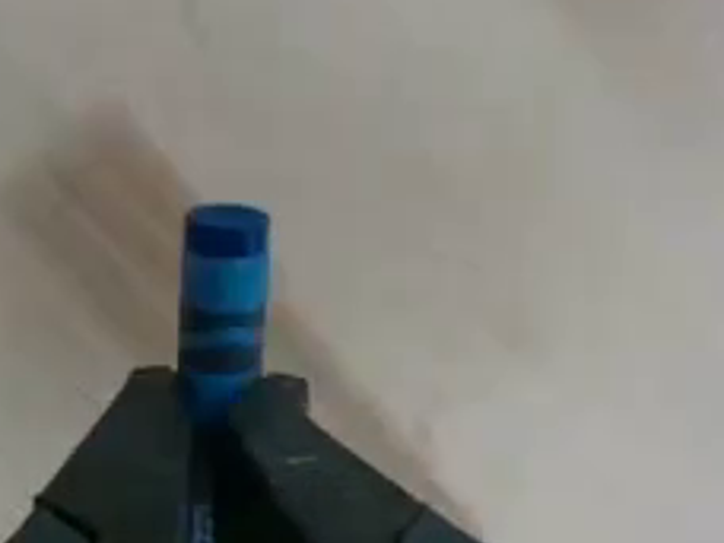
(1) How far into the scene is the blue crayon at (220,281), counting from the camera? No need to be exact. Write numbers in words.
Solution: Ten centimetres.
(2) Which of these is closer to the viewer: the spot at (182,433) or the spot at (636,487)?
Solution: The spot at (182,433).
(3) Tell me the depth offset from the spot at (125,442) to the spot at (658,109). No need to be exact. Write numbers in words.
Solution: Four centimetres.
(4) How far away from the viewer does the spot at (566,398) sit? No need to be exact. Write numbers in words.
Solution: Fourteen centimetres.
(5) So how far away from us is the spot at (433,404) in this picture? No need to be exact. Write numbers in words.
Solution: Thirteen centimetres.
(6) How far back from the lens is the spot at (350,322)? No need to be exact. Write numbers in words.
Solution: Thirteen centimetres.
(7) How far apart are the blue crayon at (220,281) and the spot at (433,404) in real space, point to point? No need to be exact. Write numbers in words.
Solution: Four centimetres.
